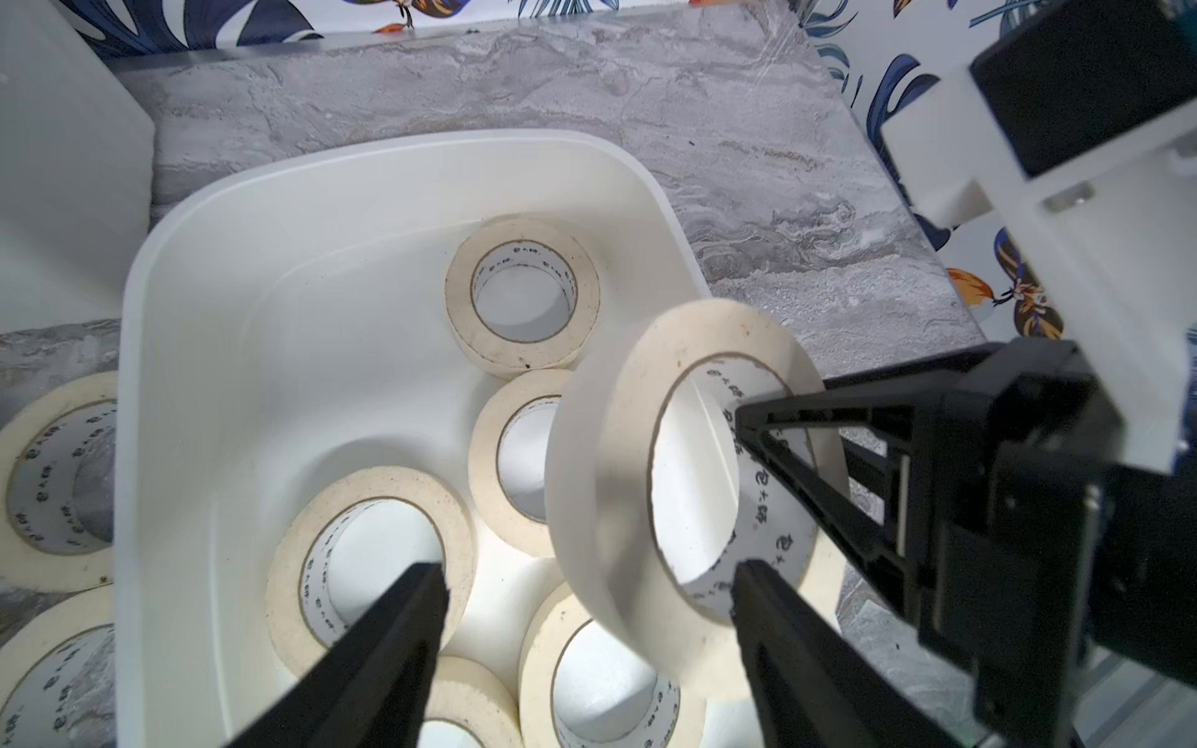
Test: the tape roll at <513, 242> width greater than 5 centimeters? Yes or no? yes
